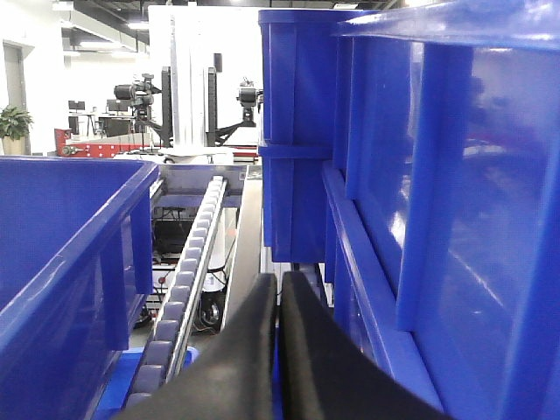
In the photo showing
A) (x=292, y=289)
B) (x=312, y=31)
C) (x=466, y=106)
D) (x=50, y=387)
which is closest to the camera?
(x=292, y=289)

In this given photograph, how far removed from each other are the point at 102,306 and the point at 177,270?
218 mm

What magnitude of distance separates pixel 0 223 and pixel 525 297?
1.842ft

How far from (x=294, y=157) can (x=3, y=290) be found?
394mm

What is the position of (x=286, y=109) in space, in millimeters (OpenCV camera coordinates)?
(7, -109, 542)

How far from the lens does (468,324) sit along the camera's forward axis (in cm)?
17.3

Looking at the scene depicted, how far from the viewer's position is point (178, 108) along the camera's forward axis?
2224 millimetres

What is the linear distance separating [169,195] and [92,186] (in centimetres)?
49.4

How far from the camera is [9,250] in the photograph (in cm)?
52.9

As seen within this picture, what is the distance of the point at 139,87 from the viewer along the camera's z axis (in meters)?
2.248

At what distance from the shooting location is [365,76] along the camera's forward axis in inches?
14.61

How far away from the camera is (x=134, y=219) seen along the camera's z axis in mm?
465

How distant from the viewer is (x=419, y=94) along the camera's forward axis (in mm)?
197

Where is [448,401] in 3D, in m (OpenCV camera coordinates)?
(0.073, 0.089, 0.190)

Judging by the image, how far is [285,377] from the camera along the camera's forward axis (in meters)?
0.085

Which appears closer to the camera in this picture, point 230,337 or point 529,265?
point 230,337

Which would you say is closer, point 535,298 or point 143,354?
point 535,298

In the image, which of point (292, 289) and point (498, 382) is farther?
point (498, 382)

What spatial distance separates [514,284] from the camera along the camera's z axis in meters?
0.142

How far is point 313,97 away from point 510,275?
419 millimetres

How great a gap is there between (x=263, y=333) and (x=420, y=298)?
0.158m

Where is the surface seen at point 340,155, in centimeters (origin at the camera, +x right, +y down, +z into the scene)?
(6.9, -4.8, 49.7)

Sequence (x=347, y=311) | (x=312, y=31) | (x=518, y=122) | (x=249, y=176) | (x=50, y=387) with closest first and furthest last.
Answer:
(x=518, y=122), (x=50, y=387), (x=347, y=311), (x=312, y=31), (x=249, y=176)
